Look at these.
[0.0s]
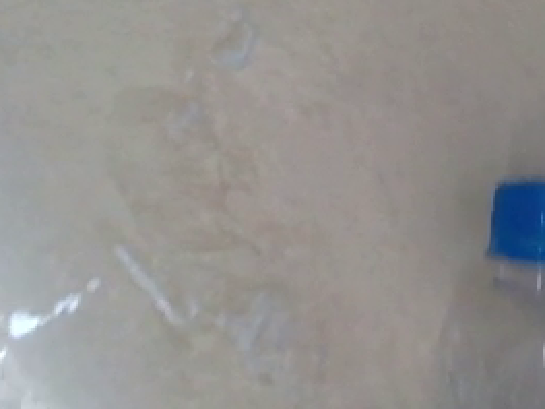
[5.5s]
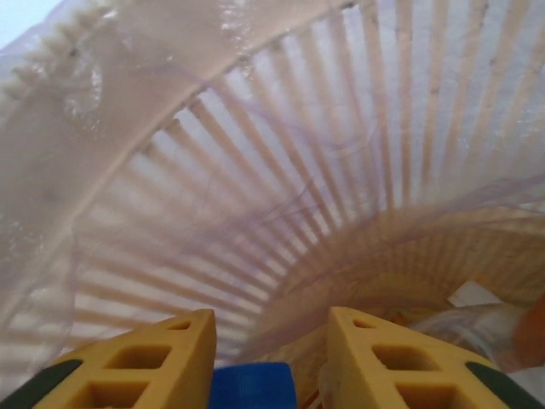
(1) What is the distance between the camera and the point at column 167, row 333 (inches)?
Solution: Roughly 3.0 inches
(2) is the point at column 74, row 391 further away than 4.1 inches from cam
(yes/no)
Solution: No
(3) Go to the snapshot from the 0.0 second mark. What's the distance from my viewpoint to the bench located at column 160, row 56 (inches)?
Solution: Roughly 8.1 inches
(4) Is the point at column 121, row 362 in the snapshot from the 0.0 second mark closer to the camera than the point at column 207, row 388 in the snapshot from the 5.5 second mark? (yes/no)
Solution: No
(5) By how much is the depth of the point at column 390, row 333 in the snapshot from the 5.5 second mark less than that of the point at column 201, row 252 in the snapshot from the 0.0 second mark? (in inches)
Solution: 5.5 inches
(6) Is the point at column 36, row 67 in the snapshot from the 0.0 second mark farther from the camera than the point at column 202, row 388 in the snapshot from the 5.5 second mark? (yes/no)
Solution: Yes
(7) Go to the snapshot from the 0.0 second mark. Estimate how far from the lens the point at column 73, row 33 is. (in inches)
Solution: Roughly 8.2 inches
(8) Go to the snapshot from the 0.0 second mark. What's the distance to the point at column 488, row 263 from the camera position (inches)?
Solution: Roughly 8.3 inches
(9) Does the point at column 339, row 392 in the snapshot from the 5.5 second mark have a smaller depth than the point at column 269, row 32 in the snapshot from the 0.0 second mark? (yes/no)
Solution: Yes
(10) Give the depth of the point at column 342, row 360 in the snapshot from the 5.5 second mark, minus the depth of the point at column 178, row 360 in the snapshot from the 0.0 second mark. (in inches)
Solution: -5.5 inches
